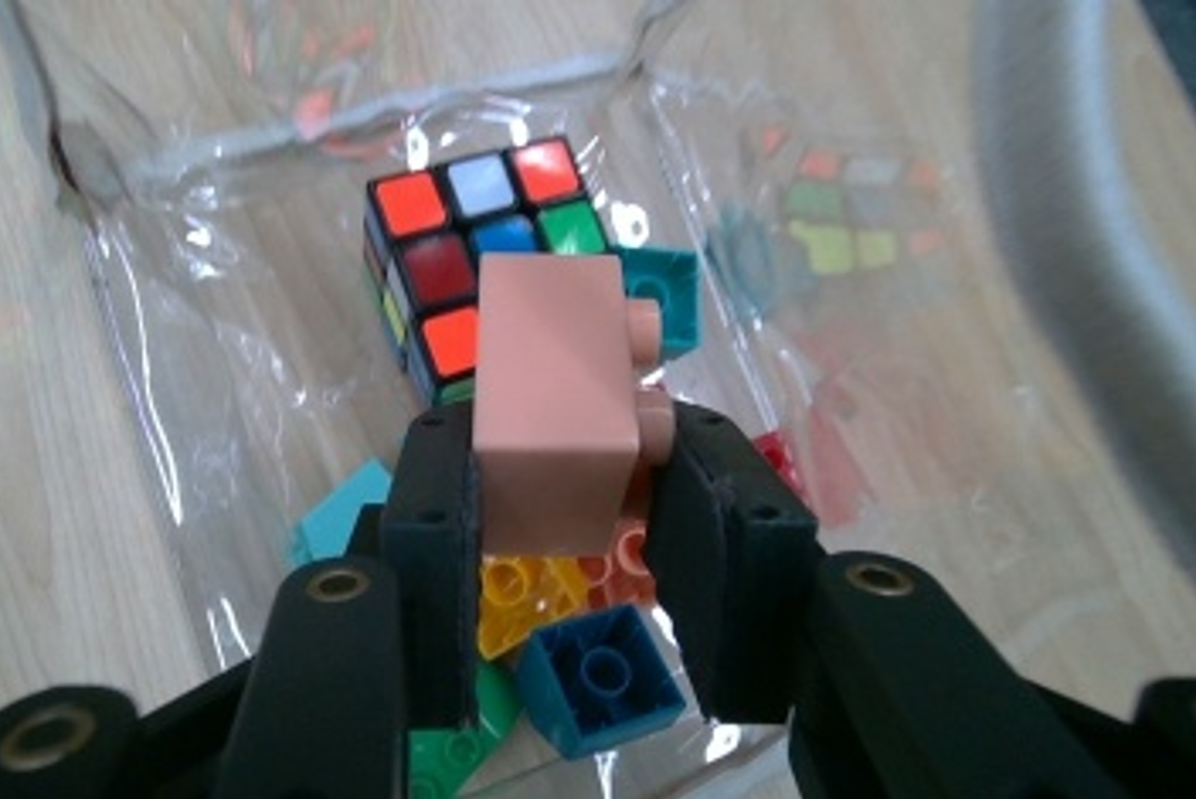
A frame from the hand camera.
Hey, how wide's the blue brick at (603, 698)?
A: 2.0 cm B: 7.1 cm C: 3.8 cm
C
